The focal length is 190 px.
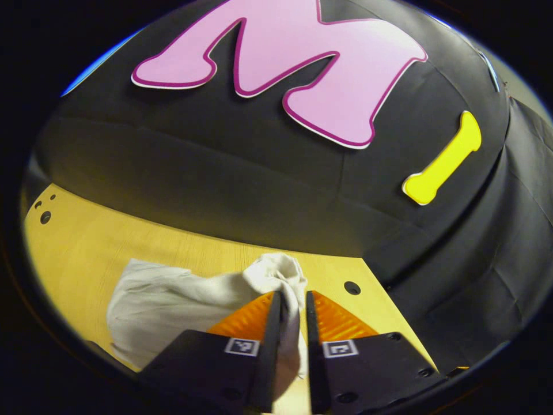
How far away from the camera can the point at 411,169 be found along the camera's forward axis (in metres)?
0.276

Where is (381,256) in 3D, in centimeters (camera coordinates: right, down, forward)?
(35.7, 19.3, 53.8)

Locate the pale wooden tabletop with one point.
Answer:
[79,248]

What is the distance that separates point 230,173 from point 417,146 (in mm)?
320

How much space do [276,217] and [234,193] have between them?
0.308 feet

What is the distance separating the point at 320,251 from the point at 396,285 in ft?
1.734

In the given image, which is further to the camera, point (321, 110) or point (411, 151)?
point (411, 151)

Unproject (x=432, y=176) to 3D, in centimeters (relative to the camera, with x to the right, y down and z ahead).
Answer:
(34.0, -8.1, 29.2)

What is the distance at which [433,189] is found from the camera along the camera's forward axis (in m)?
0.324

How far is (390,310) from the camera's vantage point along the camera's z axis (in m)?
0.383

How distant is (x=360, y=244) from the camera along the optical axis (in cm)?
45.9

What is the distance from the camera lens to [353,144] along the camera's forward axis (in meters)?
0.233

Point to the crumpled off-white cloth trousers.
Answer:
(171, 305)

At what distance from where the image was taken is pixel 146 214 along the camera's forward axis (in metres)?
0.308

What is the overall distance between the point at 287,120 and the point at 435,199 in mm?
441

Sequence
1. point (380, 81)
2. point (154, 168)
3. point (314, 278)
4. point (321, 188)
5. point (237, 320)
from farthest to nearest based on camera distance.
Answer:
1. point (314, 278)
2. point (321, 188)
3. point (154, 168)
4. point (380, 81)
5. point (237, 320)

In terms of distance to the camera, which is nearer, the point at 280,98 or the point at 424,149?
the point at 280,98

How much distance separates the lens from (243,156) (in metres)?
0.234

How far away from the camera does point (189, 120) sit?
18.5 centimetres
